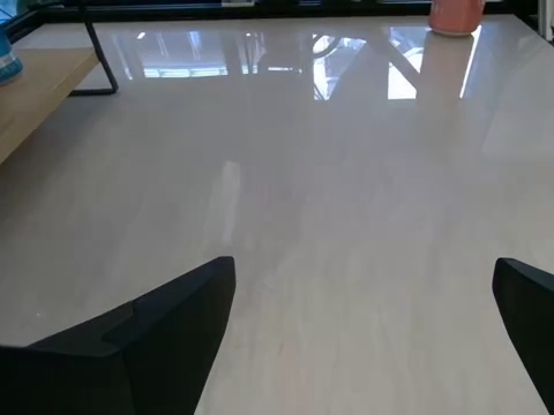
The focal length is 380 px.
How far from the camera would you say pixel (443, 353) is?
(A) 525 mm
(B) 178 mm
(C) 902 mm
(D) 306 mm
B
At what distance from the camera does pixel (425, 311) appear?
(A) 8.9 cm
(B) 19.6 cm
B
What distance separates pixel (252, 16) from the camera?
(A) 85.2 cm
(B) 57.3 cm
B
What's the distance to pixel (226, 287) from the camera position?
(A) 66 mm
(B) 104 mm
B
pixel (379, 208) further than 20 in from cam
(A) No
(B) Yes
A
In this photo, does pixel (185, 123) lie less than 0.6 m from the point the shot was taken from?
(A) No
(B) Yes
B
